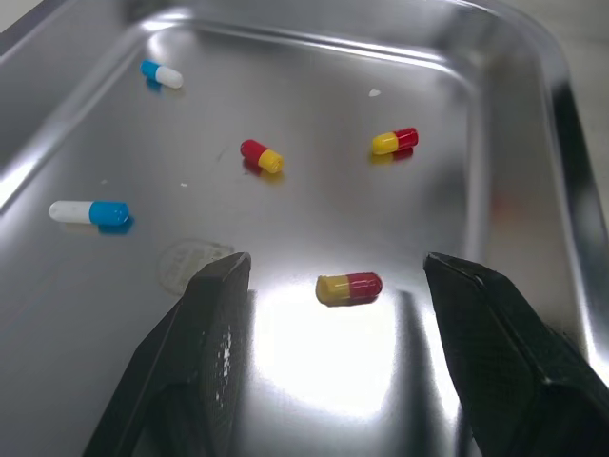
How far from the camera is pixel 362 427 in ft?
0.309

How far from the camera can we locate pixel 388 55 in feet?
0.593

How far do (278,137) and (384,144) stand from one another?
4.2cm

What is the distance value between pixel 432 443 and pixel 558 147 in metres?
0.097

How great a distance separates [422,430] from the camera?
0.094m

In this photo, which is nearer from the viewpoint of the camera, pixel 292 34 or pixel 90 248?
pixel 90 248

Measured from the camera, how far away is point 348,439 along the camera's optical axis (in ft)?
0.304

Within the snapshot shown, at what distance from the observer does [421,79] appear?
173mm

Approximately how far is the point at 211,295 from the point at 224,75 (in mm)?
128

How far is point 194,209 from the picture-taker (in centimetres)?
13.1

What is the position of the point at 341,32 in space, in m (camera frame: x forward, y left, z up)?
(0.182, -0.016, 0.096)

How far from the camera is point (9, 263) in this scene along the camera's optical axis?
117 millimetres

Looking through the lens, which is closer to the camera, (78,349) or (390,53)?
(78,349)

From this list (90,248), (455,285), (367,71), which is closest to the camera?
(455,285)

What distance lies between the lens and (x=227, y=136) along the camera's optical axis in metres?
0.150

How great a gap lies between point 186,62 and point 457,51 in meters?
0.126

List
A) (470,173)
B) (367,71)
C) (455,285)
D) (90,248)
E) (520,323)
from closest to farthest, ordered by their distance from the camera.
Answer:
(520,323) < (455,285) < (90,248) < (470,173) < (367,71)

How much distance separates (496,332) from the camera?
0.069 metres

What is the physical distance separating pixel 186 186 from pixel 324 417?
0.294 feet

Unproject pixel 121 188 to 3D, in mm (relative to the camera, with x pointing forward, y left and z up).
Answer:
(134, 67, 15)

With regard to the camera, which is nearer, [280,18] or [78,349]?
[78,349]

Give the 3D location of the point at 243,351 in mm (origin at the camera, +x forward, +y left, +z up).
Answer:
(103, 18, -33)

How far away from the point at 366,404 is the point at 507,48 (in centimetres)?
15.4
